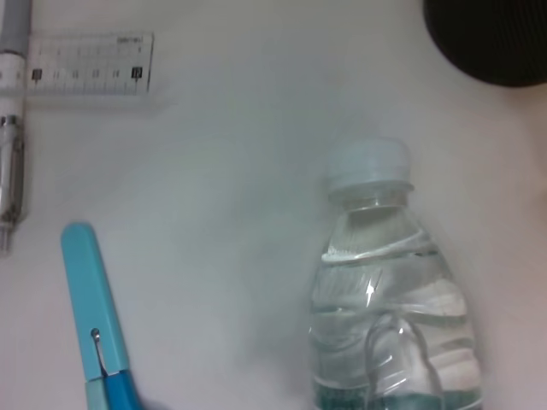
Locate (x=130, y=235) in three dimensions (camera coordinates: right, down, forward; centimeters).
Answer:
(-6.8, 1.3, 23.7)

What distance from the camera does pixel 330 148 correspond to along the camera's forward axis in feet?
0.771

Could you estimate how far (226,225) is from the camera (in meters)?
0.234

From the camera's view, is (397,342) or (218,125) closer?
(397,342)

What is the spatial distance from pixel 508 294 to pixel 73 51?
216mm

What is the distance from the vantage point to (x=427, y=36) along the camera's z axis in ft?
0.784

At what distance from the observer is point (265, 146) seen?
0.238 m

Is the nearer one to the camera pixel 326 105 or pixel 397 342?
pixel 397 342

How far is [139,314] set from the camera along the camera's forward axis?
0.757 ft

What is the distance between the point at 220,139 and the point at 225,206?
0.104 ft

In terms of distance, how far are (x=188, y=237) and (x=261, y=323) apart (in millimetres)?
51

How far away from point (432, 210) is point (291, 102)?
0.263ft

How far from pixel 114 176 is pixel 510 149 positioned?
0.178 m

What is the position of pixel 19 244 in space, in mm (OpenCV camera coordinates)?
(-120, 18, 241)

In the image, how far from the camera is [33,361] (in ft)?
0.762

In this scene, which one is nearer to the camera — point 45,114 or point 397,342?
point 397,342

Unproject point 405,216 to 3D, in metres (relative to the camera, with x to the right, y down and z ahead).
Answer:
(0.053, 0.004, 0.219)

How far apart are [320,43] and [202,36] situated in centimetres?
5.7

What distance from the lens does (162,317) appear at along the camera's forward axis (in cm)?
22.9

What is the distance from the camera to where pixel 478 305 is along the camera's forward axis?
0.218 meters

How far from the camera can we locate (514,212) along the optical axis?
22.3cm
